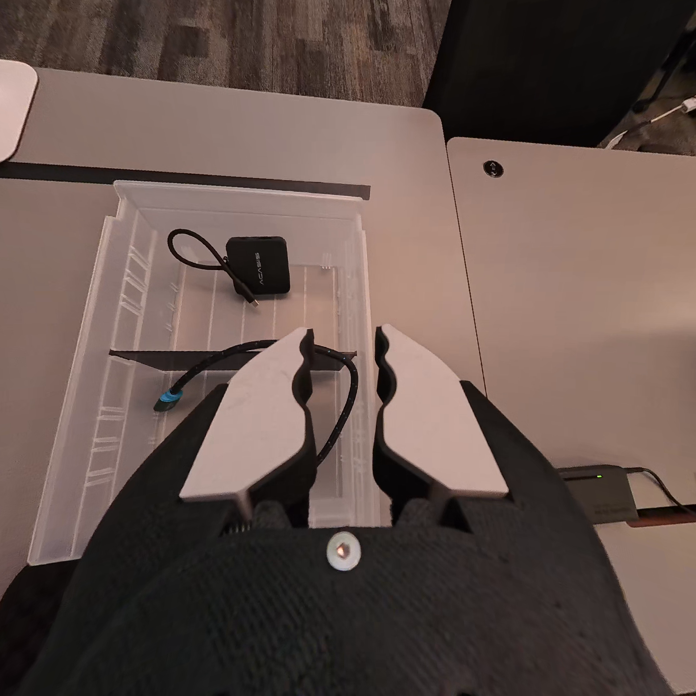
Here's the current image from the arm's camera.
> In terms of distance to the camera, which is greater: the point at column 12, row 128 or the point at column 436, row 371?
the point at column 12, row 128
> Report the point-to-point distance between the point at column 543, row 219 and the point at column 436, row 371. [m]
0.506 m
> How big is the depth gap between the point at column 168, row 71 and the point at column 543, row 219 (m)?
0.869 m
